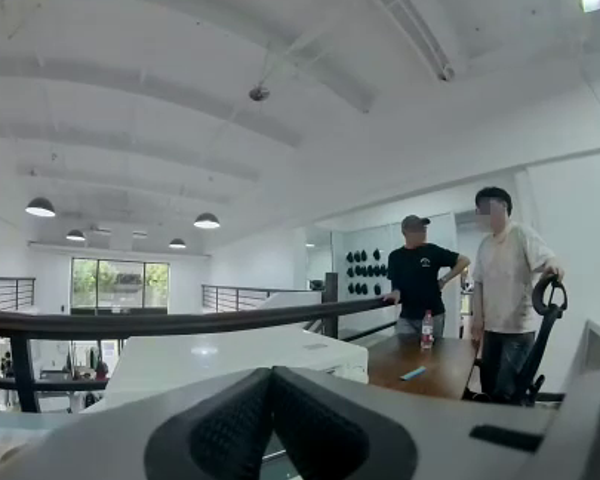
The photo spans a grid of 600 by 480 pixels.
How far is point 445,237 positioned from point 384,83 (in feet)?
8.482

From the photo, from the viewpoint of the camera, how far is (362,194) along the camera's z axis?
9.686 feet

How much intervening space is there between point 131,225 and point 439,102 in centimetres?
676.4

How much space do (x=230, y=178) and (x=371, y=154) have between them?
3.041m

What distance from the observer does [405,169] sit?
8.285 ft

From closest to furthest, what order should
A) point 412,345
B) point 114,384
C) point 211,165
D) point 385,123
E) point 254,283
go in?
point 114,384, point 412,345, point 385,123, point 211,165, point 254,283

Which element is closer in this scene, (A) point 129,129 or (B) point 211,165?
(A) point 129,129

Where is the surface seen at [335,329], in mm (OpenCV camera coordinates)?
(213, 513, 1236)

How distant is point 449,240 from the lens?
11.574 ft

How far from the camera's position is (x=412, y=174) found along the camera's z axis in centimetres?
244.8

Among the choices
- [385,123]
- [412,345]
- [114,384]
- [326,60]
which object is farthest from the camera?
[385,123]

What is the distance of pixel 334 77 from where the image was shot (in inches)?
95.53

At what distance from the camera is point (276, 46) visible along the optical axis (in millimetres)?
1945

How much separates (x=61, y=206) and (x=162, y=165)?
135.38 inches

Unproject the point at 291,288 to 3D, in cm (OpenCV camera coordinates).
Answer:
(-15.6, 90.8, 414.8)

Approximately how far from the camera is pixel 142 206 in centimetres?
496.1

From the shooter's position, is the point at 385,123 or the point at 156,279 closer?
the point at 385,123

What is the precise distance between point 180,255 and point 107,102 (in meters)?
4.245

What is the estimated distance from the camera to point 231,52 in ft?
6.727

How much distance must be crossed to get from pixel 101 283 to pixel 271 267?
15.401 feet

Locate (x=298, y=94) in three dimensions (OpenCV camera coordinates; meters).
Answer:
(0.027, -1.986, 2.780)

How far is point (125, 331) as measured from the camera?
55.5cm

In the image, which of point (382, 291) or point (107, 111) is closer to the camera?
point (107, 111)
